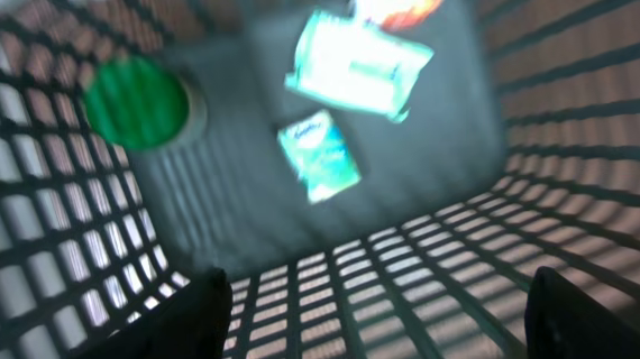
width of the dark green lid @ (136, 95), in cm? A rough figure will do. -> Side to side, the width of the dark green lid @ (136, 95) is about 7 centimeters.
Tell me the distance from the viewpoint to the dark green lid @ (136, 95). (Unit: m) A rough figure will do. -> From the lens, the dark green lid @ (136, 95) is about 0.26 meters away.
